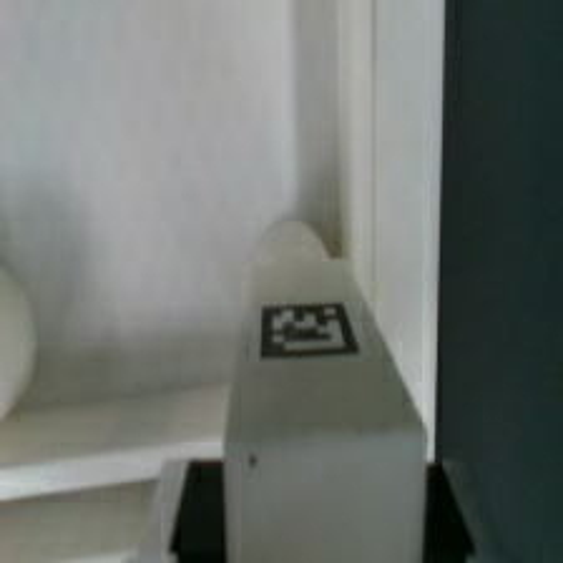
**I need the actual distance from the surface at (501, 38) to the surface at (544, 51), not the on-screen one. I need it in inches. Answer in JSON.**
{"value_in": 0.7}

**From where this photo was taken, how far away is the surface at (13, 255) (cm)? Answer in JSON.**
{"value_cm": 15.0}

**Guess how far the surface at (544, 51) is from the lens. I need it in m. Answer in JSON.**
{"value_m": 0.150}

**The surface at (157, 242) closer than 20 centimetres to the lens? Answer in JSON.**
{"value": true}

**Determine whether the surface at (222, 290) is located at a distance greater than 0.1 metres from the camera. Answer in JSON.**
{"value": true}

